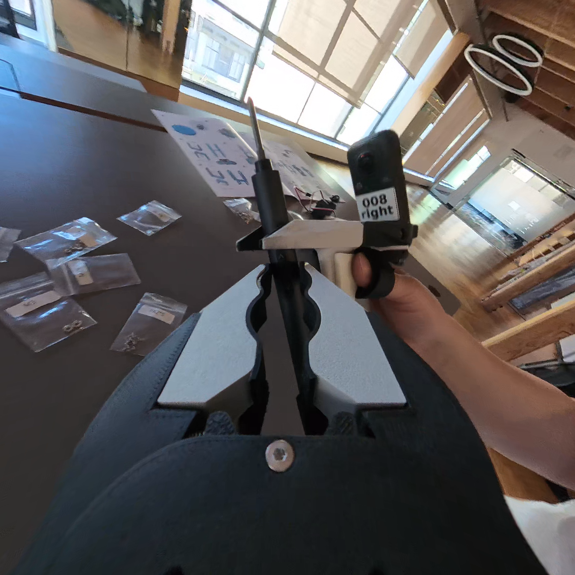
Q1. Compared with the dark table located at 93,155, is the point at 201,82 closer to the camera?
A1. no

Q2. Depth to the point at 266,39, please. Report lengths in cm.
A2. about 317.0 centimetres

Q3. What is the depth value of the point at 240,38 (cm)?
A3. about 301.9 centimetres

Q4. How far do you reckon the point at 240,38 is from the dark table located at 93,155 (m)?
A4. about 3.996 metres

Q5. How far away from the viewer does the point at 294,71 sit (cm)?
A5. about 368.2 centimetres

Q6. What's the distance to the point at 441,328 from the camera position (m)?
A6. about 0.225 metres

